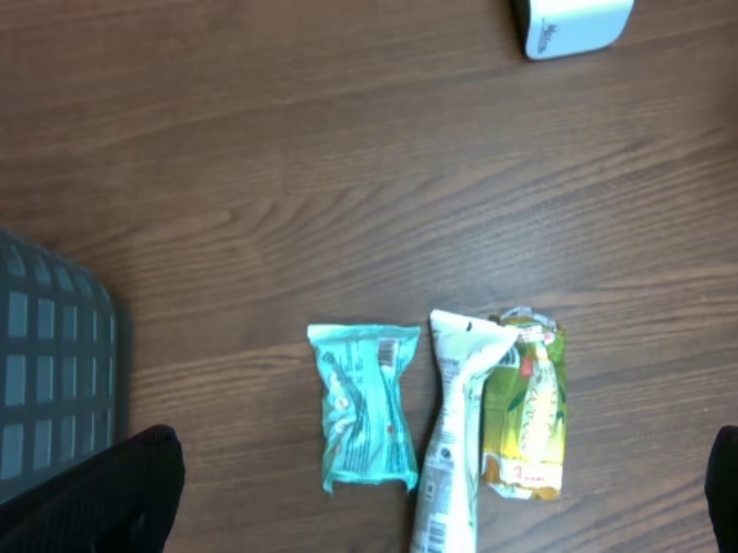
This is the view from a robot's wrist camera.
What's the left-right, up-down, front-back correction to get the jaws on the barcode at (435, 530)? Report lengths in metres. 0.001 meters right, 0.234 meters down, 0.160 meters forward
How far sideways must you move the gripper to be aligned with the white packet at (472, 343)? Report lengths in metres. 0.027 meters right
How far are you from the yellow-green packet at (528, 381)? Measure from the fingertips. Report lengths in metres. approx. 0.281 meters
tool tip to the teal packet at (363, 352), distance please
Report lengths in metres. approx. 0.290 meters
